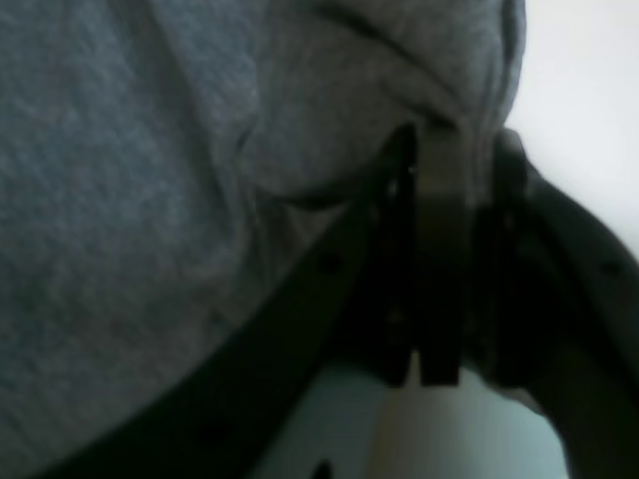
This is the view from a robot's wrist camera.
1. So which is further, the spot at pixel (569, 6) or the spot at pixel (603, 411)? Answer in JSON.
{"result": "spot at pixel (569, 6)"}
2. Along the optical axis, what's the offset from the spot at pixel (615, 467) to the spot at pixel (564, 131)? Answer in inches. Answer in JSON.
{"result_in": 3.7}
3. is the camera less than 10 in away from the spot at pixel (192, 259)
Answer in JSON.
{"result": true}
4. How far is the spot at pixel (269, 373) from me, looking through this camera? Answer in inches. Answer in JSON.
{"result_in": 2.7}
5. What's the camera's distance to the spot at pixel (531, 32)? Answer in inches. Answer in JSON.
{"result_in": 6.2}
